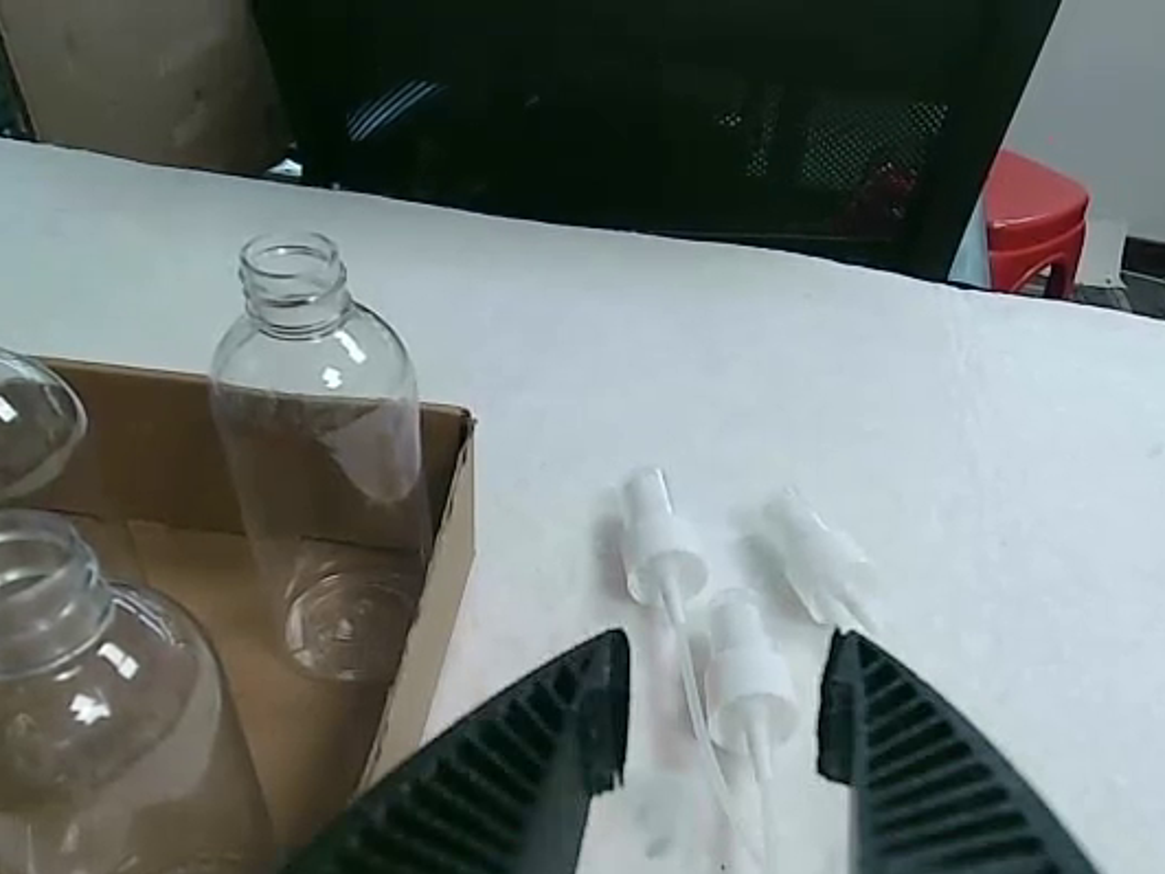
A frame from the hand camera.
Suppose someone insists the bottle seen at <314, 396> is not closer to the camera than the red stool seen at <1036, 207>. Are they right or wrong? wrong
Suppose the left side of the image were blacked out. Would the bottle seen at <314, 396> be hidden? yes
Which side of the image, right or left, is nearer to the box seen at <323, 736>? left
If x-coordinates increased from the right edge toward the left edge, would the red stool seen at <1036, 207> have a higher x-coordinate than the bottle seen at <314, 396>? no
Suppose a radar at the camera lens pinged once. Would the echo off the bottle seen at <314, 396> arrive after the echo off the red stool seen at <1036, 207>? no
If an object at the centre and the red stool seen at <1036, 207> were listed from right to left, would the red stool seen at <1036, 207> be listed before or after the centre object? before
